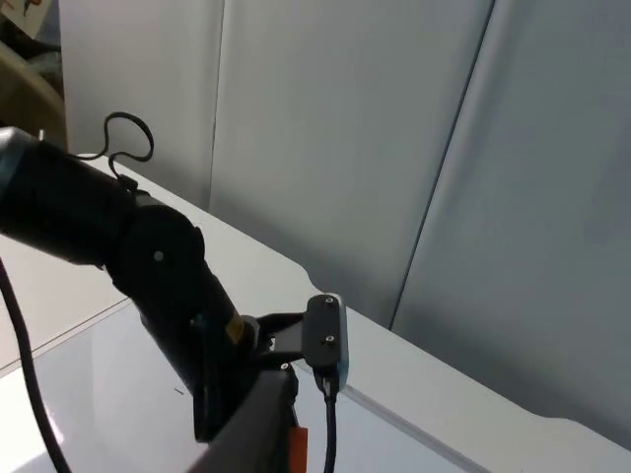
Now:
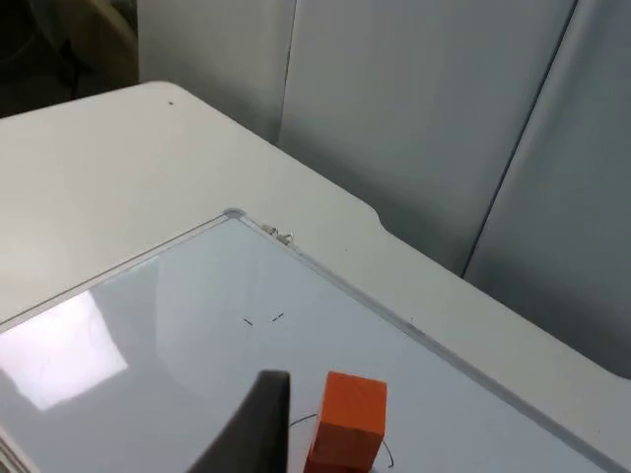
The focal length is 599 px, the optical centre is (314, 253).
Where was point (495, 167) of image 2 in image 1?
[411, 224]
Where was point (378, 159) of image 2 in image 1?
[305, 219]
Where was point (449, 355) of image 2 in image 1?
[379, 405]
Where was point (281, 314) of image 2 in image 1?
hidden
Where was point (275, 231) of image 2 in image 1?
hidden
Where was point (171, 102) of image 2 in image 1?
hidden
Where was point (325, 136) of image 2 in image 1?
[255, 199]
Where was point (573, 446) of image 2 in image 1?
out of view
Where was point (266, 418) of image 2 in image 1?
on the gripper
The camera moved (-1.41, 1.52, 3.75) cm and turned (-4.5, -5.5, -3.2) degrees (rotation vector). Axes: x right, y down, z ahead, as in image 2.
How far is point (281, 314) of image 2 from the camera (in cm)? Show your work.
In image 1: hidden, so can't triangulate
Depth by eye: about 66.6 cm
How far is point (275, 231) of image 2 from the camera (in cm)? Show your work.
In image 1: hidden, so can't triangulate
Depth by eye: about 78.5 cm
